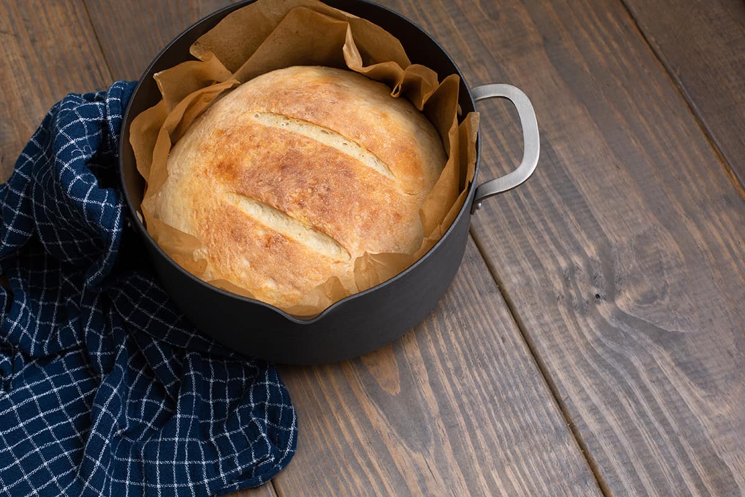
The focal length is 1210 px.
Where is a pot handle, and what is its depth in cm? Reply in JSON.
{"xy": [526, 137], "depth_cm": 83.8}
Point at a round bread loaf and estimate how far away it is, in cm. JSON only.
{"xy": [301, 180], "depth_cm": 84.8}
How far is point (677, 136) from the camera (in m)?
1.02
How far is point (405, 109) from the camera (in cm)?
90.3
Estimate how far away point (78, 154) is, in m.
0.89
